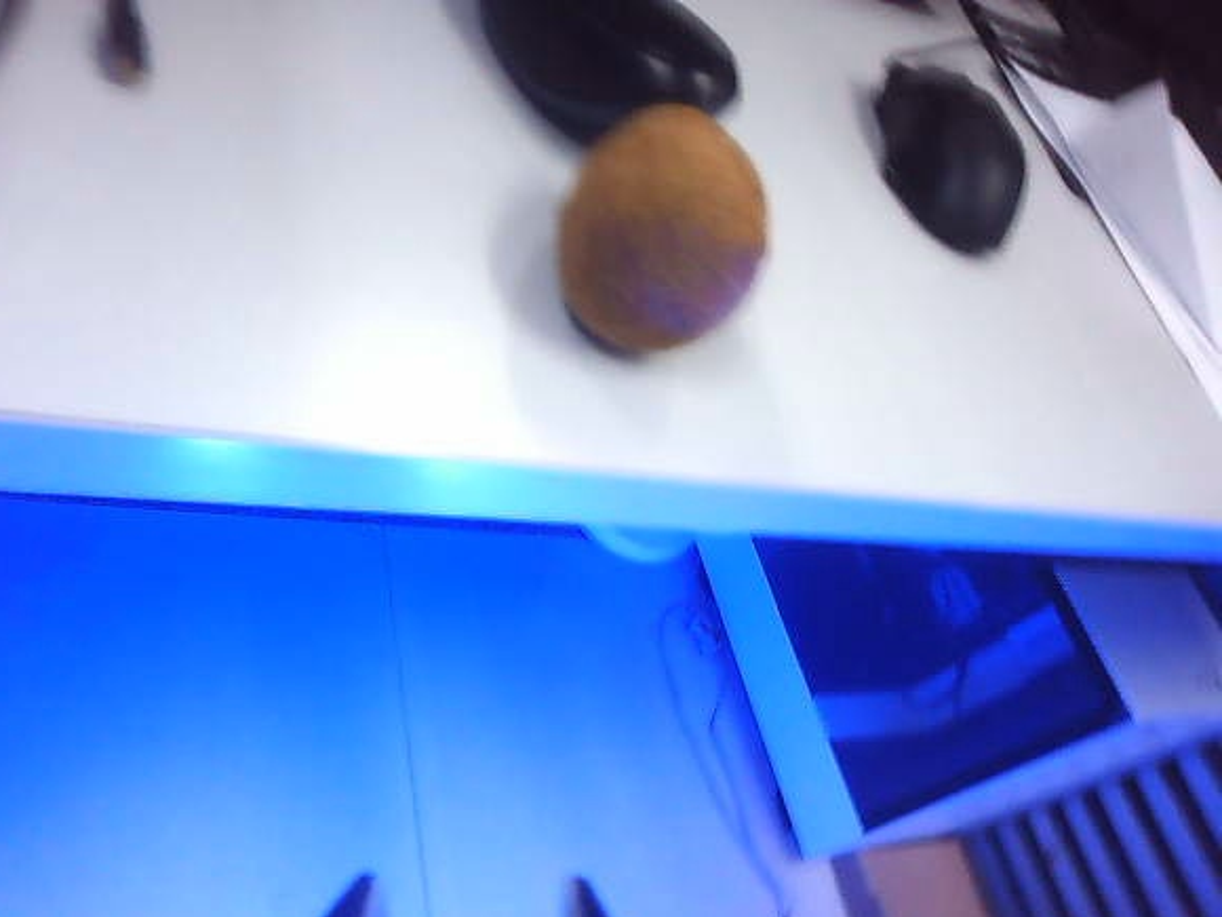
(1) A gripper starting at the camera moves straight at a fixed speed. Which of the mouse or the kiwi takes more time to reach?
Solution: the mouse
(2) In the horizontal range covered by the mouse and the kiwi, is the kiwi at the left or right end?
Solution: left
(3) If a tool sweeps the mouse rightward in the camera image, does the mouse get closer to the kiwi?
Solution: no
